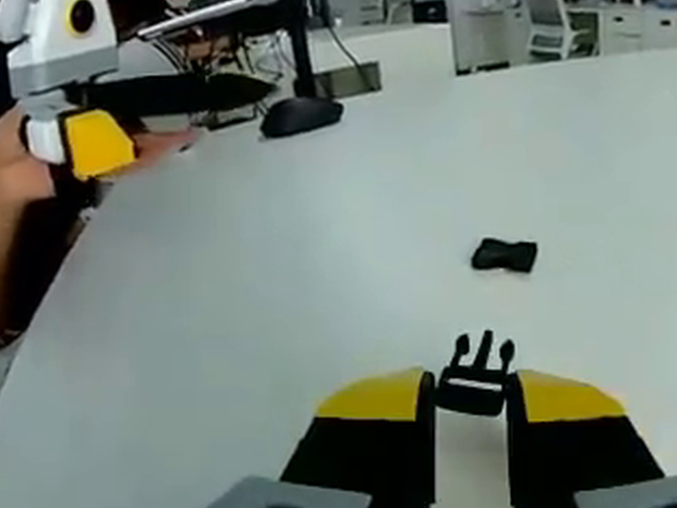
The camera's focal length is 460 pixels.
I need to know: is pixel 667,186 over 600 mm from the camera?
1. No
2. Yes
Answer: 1.
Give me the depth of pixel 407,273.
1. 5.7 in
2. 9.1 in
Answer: 2.
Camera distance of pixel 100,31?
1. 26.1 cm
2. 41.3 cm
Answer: 1.
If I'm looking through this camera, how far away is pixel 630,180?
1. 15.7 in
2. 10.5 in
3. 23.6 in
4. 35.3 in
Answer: 2.
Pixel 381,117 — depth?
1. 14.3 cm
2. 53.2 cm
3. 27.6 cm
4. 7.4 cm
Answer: 2.
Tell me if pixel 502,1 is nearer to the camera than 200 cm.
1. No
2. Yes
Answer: 1.
